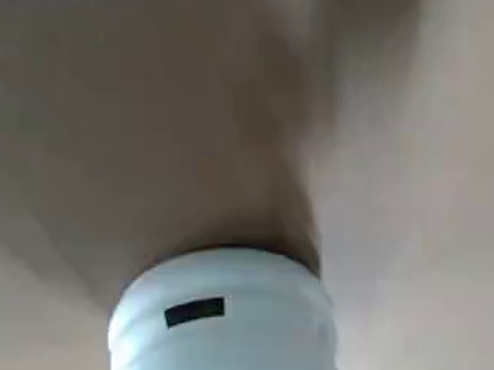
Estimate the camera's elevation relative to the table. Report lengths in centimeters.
8.6 cm
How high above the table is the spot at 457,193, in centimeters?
0.0 cm
